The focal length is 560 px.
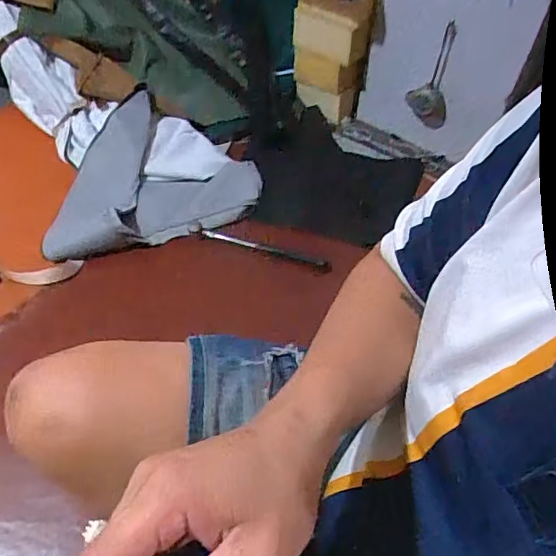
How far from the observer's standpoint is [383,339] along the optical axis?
403 millimetres

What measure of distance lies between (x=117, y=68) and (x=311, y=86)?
42.3 centimetres

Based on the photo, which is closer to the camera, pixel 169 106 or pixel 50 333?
pixel 50 333

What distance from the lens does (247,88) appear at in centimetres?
127.8

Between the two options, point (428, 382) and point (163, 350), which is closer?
point (428, 382)

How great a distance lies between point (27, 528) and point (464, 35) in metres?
1.057

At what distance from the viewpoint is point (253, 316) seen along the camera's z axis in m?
1.013

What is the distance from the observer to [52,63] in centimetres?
117.6

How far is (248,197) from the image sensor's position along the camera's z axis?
1103 mm

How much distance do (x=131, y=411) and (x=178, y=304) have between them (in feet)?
1.842

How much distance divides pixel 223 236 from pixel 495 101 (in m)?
0.602

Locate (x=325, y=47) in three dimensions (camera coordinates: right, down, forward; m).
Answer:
(0.097, -0.465, 1.121)

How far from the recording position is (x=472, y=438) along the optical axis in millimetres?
320

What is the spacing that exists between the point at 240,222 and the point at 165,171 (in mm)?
204

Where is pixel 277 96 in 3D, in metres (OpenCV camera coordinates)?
(-0.001, -0.405, 1.241)

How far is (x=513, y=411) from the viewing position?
29.1cm

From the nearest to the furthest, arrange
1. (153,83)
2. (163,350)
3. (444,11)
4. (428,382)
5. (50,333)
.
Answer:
(428,382), (163,350), (50,333), (444,11), (153,83)

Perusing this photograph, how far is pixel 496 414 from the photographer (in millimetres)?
302

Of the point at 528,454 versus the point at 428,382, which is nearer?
the point at 528,454

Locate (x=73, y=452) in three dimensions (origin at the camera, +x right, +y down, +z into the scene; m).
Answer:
(-0.154, 0.132, 0.421)

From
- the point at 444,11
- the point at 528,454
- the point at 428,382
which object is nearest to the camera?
the point at 528,454

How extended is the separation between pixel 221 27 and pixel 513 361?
1155 mm

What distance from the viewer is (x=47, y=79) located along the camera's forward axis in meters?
1.191
